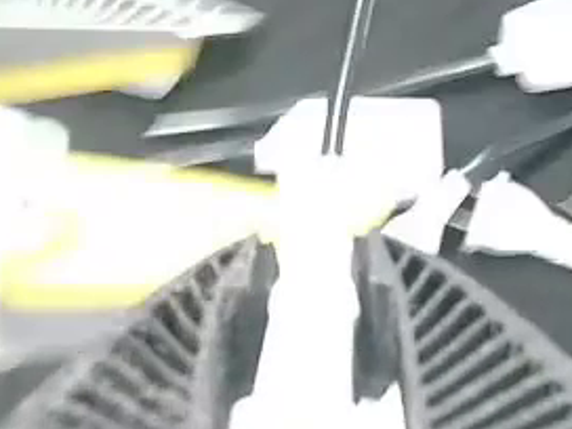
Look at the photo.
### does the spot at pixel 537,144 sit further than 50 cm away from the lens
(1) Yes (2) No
(2) No

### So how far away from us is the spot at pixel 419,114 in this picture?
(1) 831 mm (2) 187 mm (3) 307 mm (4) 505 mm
(3) 307 mm

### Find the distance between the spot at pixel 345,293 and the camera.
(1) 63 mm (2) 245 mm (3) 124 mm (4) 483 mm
(3) 124 mm

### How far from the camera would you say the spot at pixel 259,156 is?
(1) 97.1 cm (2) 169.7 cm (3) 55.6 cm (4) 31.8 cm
(4) 31.8 cm

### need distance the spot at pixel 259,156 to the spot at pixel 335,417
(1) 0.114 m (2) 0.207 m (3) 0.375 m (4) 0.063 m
(2) 0.207 m

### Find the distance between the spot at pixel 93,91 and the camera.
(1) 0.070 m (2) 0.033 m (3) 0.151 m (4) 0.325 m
(4) 0.325 m

